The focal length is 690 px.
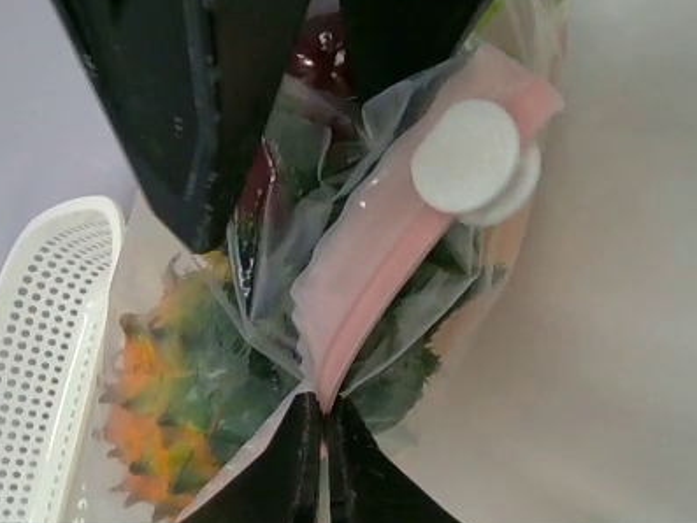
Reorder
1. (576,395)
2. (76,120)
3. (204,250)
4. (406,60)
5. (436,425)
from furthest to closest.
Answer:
1. (76,120)
2. (436,425)
3. (576,395)
4. (406,60)
5. (204,250)

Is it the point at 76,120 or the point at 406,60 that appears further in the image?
the point at 76,120

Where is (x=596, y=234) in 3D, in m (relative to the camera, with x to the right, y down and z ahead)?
(0.110, -0.012, 0.308)

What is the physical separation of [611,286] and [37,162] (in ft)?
1.680

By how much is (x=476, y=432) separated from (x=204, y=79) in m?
0.271

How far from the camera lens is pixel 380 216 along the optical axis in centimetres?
10.1

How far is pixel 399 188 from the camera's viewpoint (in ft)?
0.325

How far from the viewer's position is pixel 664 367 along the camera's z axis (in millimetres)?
267

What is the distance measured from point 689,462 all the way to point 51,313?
0.553m

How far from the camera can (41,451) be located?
60.5 cm

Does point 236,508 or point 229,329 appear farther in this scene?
point 229,329

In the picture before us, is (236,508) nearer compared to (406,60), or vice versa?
(236,508)

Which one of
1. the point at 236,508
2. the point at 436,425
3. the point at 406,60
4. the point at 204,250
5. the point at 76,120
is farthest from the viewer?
the point at 76,120

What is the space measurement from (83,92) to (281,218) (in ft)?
1.829

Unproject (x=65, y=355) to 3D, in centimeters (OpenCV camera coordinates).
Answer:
(-26.5, 8.8, 63.0)

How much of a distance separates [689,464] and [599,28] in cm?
21.2

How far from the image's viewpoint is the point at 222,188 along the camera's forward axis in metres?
0.096

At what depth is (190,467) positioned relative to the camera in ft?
0.566

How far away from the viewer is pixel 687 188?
28.6 cm

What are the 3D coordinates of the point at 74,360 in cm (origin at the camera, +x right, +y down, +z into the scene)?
(-25.7, 9.3, 63.1)

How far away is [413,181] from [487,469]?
0.798 ft

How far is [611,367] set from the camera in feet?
0.923

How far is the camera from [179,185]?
0.097 metres
